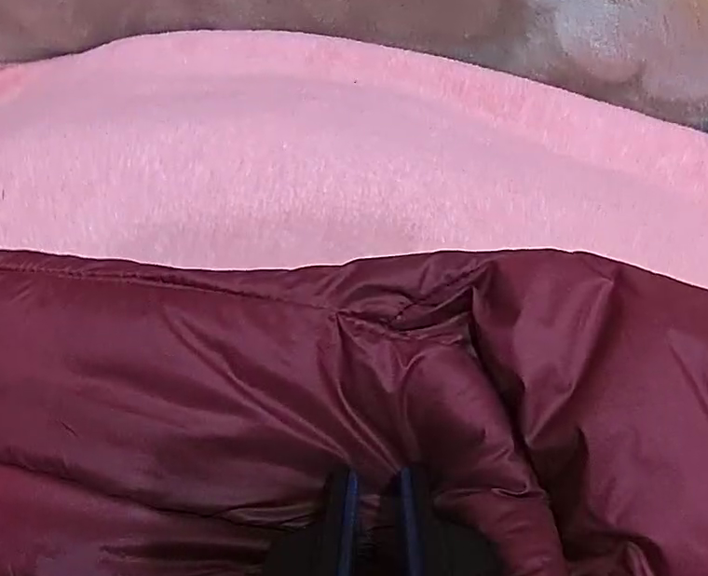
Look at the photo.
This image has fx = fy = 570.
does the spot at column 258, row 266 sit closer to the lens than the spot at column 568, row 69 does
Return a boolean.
true

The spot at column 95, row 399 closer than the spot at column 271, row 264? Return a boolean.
true

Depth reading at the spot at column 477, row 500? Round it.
Roughly 10 cm from the viewpoint.

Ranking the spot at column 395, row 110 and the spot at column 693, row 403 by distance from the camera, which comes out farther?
Farther: the spot at column 395, row 110

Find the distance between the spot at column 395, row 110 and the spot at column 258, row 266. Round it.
Looks like 9 cm.

